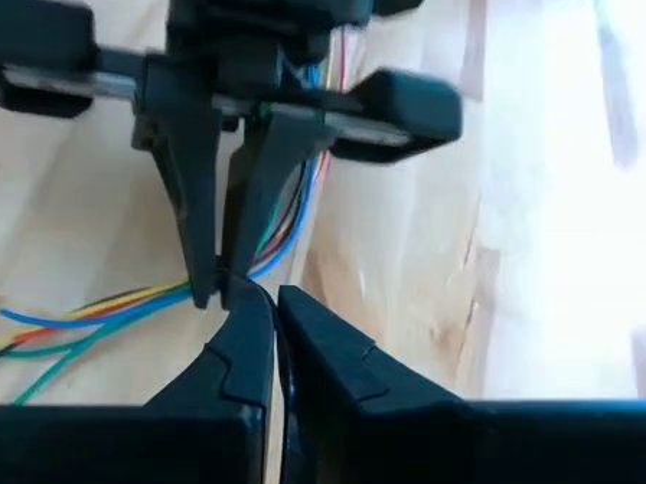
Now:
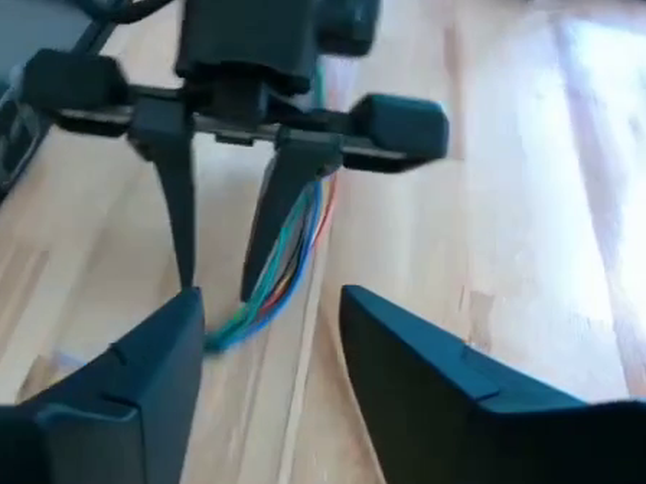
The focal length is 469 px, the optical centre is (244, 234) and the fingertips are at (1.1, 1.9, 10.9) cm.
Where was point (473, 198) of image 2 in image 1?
[488, 143]
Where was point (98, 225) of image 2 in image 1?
[58, 137]
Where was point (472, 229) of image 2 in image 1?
[483, 178]
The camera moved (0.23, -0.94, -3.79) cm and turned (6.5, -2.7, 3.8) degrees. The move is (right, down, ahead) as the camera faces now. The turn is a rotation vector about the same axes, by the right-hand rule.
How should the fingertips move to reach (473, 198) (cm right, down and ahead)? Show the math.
Match in image 1: (488, 143)
Lens distortion: small
With the camera's turn undone = (488, 143) rotated by (-6.5, 2.7, -3.8) degrees = (507, 179)
Parallax in x = 507 - 473 = 34 px
Pixels from centre = 507 - 244 = 263 px
Depth = (focal length * move right - pixels from centre * move ahead) / parallax = (469 * 0.23 - 263 * (-3.79)) / 34 = (107.87 - (-996.77)) / 34 = 1104.64 / 34 = 32.5 cm
Right of the camera ~ 16.0 cm
Down from the camera ~ -2.5 cm
Offset = (right, down, depth) - fingertips = (16.0, -2.5, 32.5) - (1.1, 1.9, 10.9) = (14.9, -4.4, 21.6) cm
Between the fingers? no
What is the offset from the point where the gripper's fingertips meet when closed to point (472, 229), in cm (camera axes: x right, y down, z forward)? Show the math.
Match in image 1: (483, 178)
Lens distortion: small
With the camera's turn undone = (483, 178) rotated by (-6.5, 2.7, -3.8) degrees = (507, 214)
Parallax in x = 507 - 472 = 35 px
Pixels from centre = 507 - 244 = 263 px
Depth = (focal length * move right - pixels from centre * move ahead) / parallax = (469 * 0.23 - 263 * (-3.79)) / 35 = (107.87 - (-996.77)) / 35 = 1104.64 / 35 = 31.6 cm
Right of the camera = (x - centre x) * depth / focal length = (472 - 244) * 31.6 / 469 = 15.4 cm
Down from the camera = (y - centre y) * depth / focal length = (229 - 234) * 31.6 / 469 = -0.3 cm
Offset = (right, down, depth) - fingertips = (15.4, -0.3, 31.6) - (1.1, 1.9, 10.9) = (14.3, -2.2, 20.7) cm
Between the fingers? no
